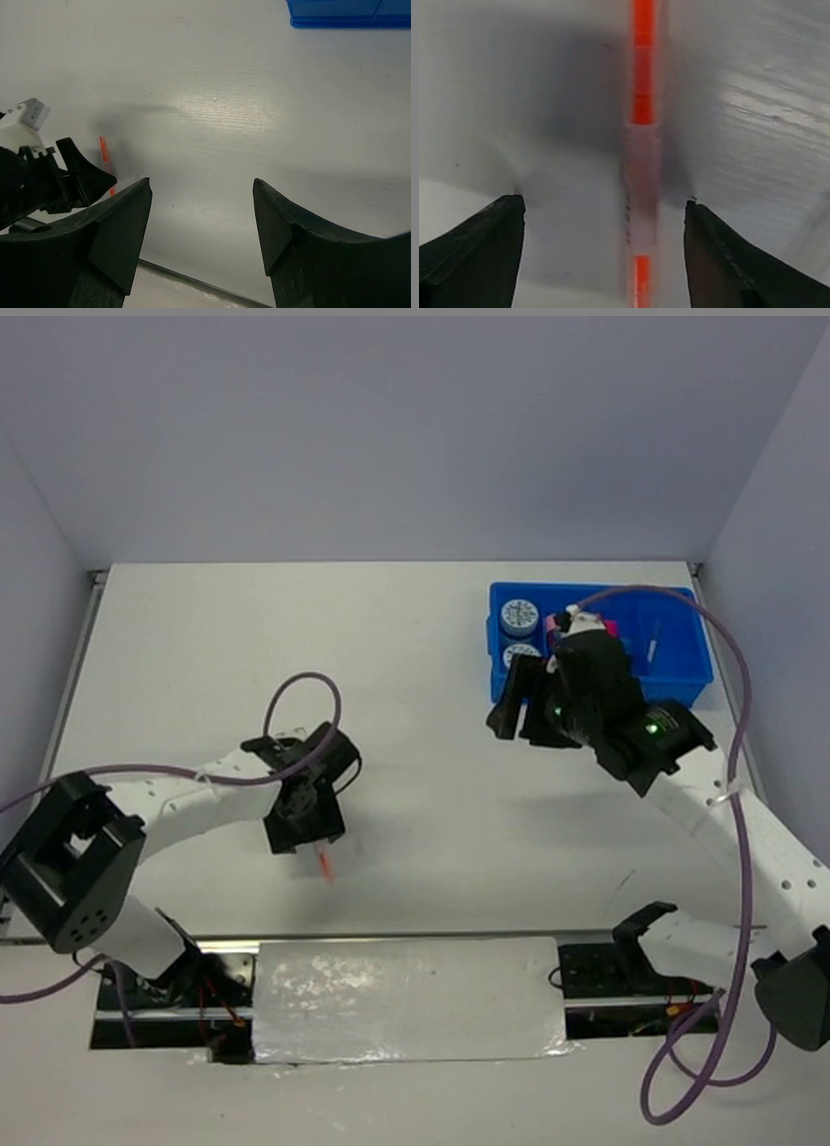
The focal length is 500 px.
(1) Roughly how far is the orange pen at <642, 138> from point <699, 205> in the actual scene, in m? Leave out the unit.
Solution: 0.025
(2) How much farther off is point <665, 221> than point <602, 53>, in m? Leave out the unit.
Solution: 0.033
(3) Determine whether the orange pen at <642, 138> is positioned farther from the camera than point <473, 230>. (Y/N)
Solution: Y
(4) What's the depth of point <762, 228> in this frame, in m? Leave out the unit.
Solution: 0.162
